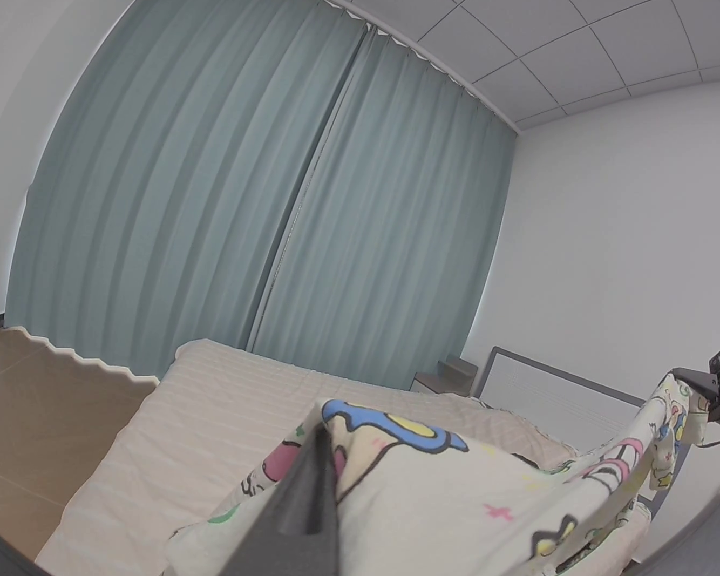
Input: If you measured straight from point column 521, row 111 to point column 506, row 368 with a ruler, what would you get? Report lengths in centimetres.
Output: 223 cm.
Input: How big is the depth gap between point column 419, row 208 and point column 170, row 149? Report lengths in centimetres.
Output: 71 cm.
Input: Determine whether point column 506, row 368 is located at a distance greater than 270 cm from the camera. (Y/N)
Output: N.
